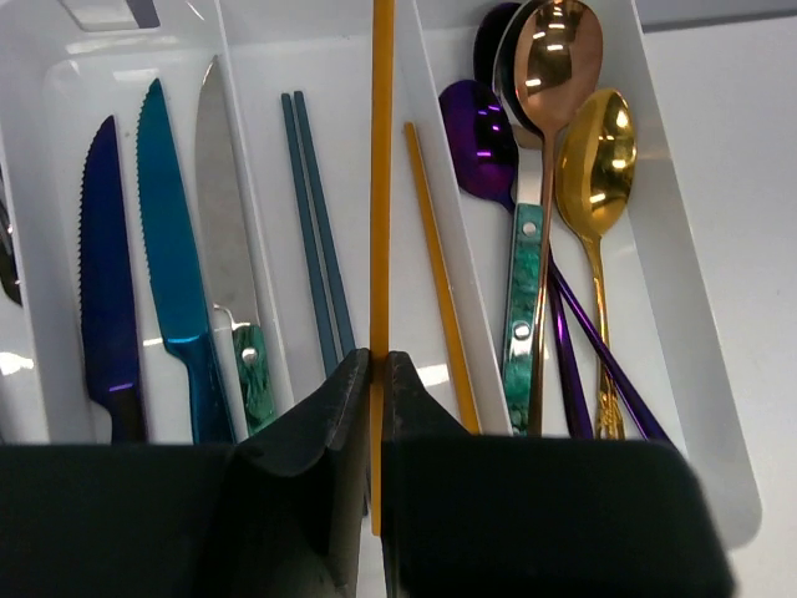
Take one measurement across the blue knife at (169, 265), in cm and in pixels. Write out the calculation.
Real size ≈ 1.9 cm
Edge pixels: (150, 269), (197, 260)
Size in the image = √((197 − 150)² + (269 − 260)²) = 48 px
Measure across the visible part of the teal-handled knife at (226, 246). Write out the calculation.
Real size ≈ 1.7 cm
Edge pixels: (205, 250), (246, 244)
Size in the image = √((246 − 205)² + (250 − 244)²) = 41 px
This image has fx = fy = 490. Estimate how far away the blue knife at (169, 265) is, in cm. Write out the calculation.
Distance = focal length × real size / size in the image = 490 × 1.9 / 48 = 19.4 cm
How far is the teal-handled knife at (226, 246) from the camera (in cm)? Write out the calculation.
Distance = focal length × real size / size in the image = 490 × 1.7 / 41 = 20.3 cm
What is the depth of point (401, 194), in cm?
22.1
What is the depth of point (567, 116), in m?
0.218
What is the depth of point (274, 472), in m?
0.049
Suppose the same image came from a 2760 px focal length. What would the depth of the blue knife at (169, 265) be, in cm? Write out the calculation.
Distance = focal length × real size / size in the image = 2760 × 1.9 / 48 = 109.2 cm
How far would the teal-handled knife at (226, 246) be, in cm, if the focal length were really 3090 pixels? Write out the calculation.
Distance = focal length × real size / size in the image = 3090 × 1.7 / 41 = 128.1 cm
